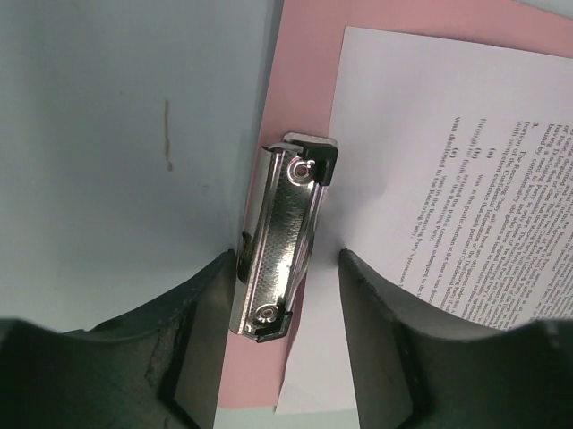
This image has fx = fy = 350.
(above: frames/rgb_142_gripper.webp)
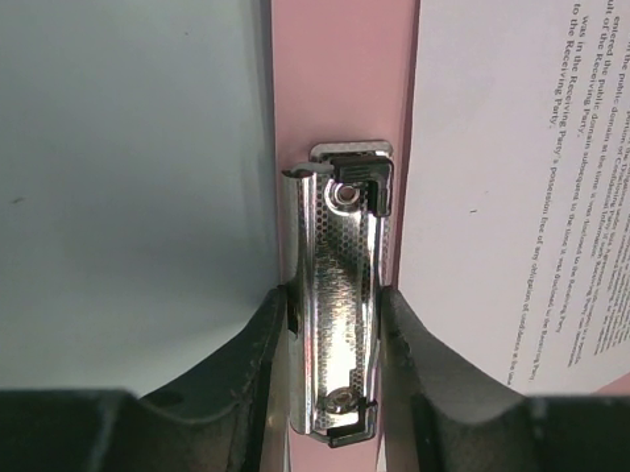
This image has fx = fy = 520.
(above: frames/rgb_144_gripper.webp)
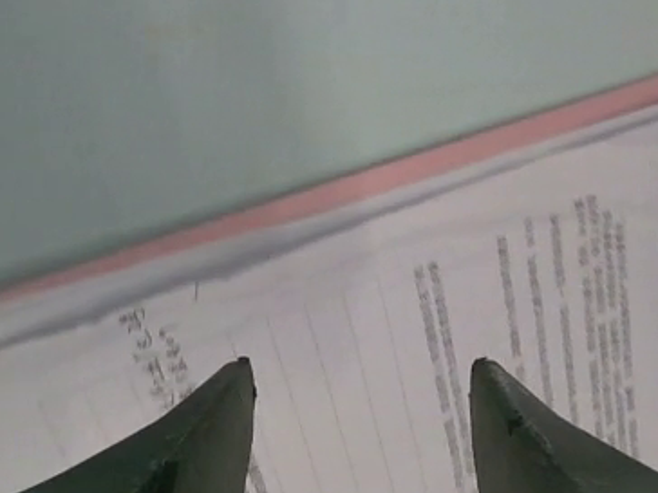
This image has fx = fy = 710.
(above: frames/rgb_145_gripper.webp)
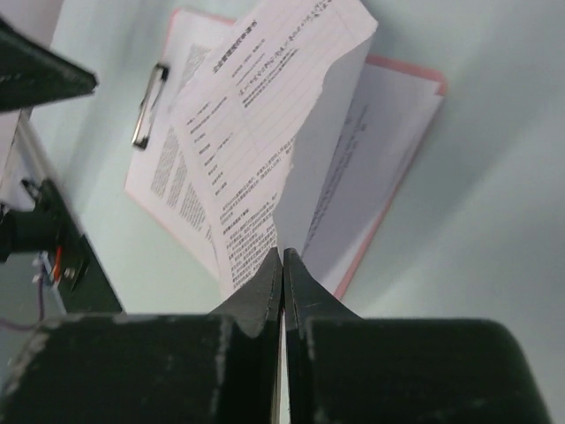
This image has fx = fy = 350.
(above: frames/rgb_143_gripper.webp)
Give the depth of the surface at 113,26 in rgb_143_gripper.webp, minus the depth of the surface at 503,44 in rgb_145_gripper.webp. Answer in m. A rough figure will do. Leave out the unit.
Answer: 0.30
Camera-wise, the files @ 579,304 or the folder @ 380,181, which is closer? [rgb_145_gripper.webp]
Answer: folder
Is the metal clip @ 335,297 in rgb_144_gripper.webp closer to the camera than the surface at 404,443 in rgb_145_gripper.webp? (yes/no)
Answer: Yes
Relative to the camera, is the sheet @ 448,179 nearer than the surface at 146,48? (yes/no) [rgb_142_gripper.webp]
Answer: No
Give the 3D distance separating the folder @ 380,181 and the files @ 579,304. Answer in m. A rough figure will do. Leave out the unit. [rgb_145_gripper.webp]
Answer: 0.08
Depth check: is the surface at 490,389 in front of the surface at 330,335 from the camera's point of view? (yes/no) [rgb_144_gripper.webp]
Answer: Yes
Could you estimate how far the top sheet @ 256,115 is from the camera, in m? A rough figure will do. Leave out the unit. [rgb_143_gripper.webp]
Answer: 0.31
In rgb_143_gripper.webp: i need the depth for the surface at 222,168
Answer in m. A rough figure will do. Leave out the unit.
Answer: 0.33
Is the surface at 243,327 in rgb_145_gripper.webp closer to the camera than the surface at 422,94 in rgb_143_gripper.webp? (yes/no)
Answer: Yes
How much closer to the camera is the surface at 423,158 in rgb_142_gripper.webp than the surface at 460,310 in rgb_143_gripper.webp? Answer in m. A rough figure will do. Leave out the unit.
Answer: 0.05
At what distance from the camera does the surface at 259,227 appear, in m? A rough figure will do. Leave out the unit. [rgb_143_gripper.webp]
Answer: 0.30
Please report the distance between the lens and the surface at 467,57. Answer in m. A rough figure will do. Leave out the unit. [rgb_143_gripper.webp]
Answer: 0.20
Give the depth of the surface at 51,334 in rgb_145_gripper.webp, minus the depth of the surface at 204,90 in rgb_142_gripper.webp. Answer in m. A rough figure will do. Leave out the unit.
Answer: 0.05
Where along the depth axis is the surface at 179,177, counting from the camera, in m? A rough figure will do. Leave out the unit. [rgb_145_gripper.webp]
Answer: 0.17
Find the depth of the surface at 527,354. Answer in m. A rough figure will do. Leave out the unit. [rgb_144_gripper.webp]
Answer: 0.20
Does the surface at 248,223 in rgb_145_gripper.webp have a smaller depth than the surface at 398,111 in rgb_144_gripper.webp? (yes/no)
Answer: No
